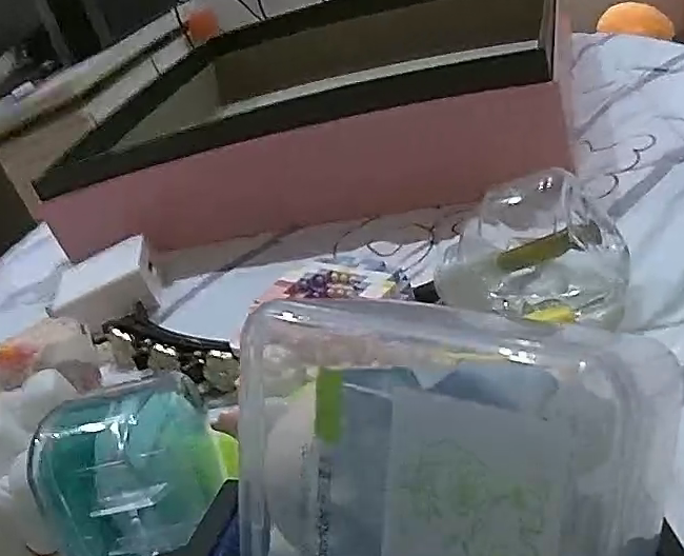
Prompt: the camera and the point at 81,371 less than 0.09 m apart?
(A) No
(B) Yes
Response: (A) No

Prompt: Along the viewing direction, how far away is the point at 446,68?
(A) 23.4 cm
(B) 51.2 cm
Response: (A) 23.4 cm

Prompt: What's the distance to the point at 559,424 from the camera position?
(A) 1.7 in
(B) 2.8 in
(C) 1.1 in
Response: (B) 2.8 in

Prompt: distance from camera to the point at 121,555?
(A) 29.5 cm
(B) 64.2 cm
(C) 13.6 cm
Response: (C) 13.6 cm

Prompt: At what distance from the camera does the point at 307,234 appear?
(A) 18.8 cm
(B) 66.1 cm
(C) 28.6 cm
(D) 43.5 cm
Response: (C) 28.6 cm

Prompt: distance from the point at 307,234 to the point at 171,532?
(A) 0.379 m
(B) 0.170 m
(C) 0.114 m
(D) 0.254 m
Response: (B) 0.170 m

